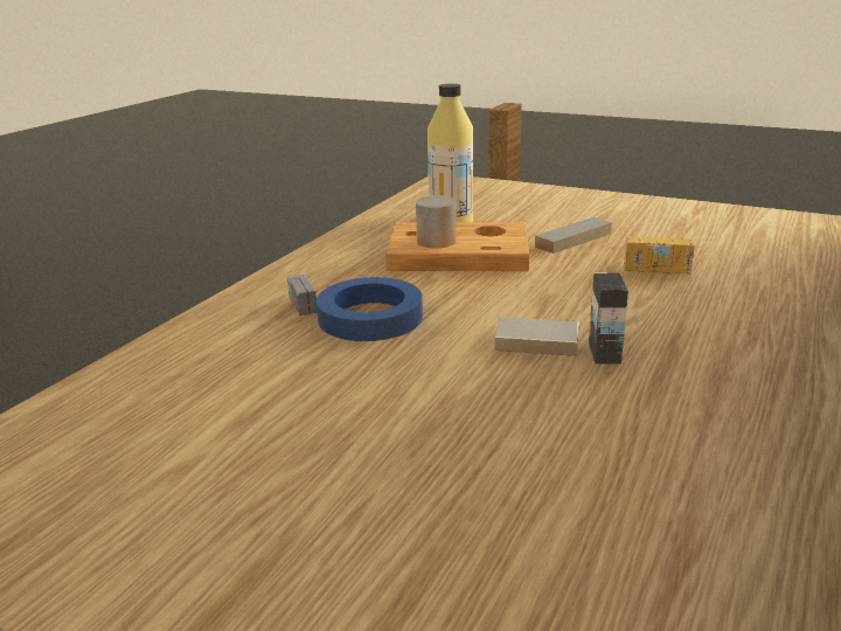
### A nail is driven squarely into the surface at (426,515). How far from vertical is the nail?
0°.

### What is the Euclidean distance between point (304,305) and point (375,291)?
8.1 cm.

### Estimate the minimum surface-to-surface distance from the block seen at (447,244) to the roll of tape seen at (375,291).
7.9 cm.

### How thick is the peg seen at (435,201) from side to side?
5.0 cm.

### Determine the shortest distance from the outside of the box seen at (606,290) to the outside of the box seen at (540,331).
1.1 cm.

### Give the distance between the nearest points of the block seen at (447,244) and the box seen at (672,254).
11.5 cm.

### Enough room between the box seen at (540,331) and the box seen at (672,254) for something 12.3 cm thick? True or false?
True.

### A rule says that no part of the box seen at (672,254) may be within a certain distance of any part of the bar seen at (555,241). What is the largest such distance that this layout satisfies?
8.3 cm.

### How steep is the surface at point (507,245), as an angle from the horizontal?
0°.

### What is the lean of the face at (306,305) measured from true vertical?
0°.

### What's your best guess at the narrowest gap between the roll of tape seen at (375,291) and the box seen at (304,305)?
0.4 cm.

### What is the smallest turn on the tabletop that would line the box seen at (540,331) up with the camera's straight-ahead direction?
78°.

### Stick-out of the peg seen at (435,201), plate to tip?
5.3 cm.

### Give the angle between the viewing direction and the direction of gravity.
65°.

